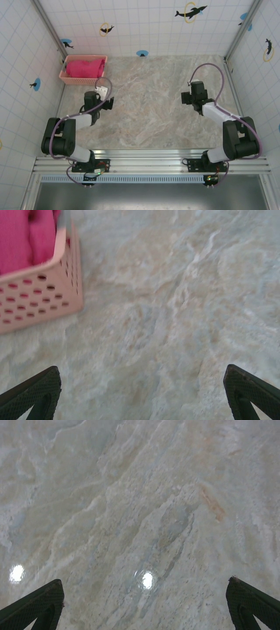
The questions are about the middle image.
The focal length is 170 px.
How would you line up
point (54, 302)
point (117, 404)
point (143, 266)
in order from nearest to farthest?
1. point (117, 404)
2. point (54, 302)
3. point (143, 266)

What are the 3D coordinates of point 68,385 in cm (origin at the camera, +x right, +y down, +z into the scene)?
(-7.3, 7.1, 17.6)

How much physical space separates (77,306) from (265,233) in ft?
0.975

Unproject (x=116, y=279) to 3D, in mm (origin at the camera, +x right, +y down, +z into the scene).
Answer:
(-34, -54, 252)

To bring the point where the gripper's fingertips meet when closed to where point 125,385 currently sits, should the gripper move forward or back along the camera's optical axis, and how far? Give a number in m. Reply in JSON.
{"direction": "forward", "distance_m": 0.072}

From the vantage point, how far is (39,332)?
0.220 metres

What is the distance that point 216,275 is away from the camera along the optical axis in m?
0.226

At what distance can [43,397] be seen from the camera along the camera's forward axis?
3.21 inches

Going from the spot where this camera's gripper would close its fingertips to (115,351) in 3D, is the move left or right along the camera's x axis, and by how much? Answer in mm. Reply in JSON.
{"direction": "left", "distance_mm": 28}

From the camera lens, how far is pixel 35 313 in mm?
209

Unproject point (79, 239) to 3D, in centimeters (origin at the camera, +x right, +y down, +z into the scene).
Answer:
(-11.7, -15.2, 33.3)

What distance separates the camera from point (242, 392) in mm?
78

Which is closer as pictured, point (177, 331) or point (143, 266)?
point (177, 331)

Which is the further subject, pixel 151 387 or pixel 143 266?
pixel 143 266

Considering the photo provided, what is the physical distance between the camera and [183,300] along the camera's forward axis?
212mm

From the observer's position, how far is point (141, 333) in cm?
19.6

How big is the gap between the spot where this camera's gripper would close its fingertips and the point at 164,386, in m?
0.077

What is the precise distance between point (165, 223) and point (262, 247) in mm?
165

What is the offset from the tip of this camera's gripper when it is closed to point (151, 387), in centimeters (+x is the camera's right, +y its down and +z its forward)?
(1.0, 3.4, 6.7)

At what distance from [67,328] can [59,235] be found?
10.8cm

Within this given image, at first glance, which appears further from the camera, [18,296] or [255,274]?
[255,274]

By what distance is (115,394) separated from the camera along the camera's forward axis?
164mm

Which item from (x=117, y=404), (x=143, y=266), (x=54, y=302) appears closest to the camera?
(x=117, y=404)

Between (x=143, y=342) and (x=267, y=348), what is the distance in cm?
12.3

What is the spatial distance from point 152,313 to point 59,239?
131mm

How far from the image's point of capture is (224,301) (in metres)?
0.202

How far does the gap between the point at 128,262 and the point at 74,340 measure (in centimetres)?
14.4
